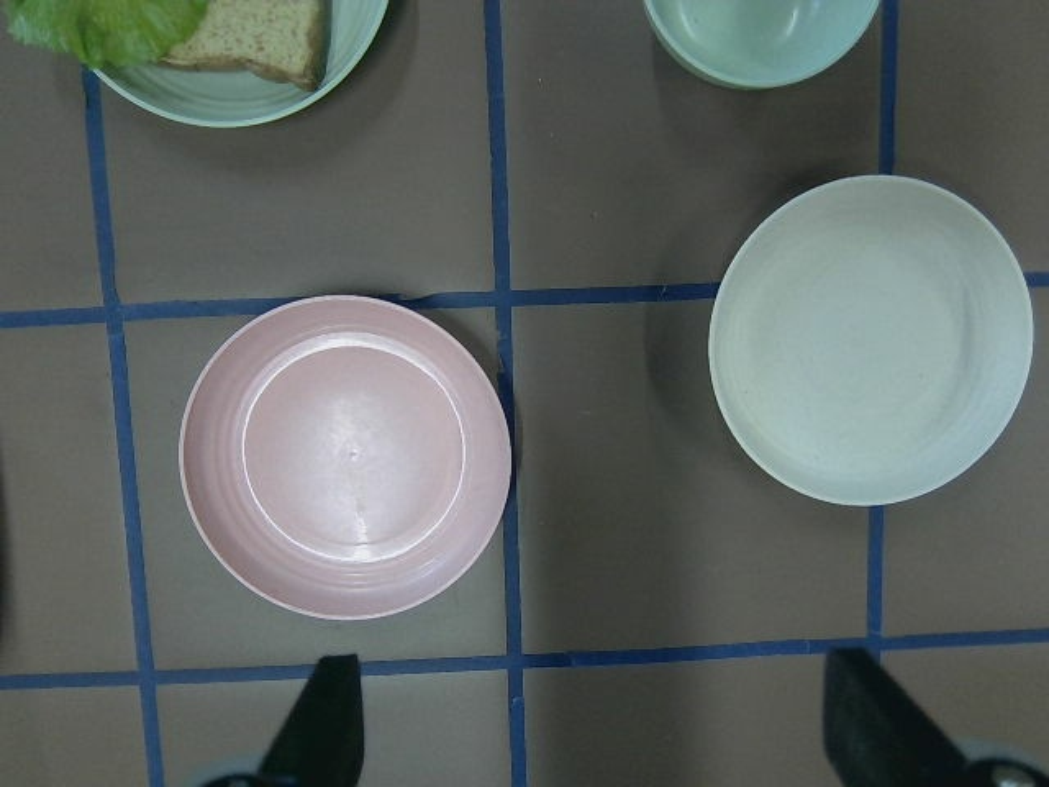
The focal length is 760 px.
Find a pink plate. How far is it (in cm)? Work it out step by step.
Pixel: (345, 454)
Endpoints: (179, 458), (510, 458)
Size in the image = 510 − 179 = 331 px
True size ≈ 20.5 cm
Distance from the camera = focal length × true size ÷ size in the image = 760 × 20.5 ÷ 331 = 47.1 cm
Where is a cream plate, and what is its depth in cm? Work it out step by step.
Pixel: (869, 338)
Endpoints: (871, 176), (871, 505)
Size in the image = 505 − 176 = 329 px
True size ≈ 20.1 cm
Distance from the camera = focal length × true size ÷ size in the image = 760 × 20.1 ÷ 329 = 46.4 cm
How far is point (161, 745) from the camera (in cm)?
51.1
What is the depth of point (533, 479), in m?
0.50
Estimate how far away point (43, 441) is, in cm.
48.6
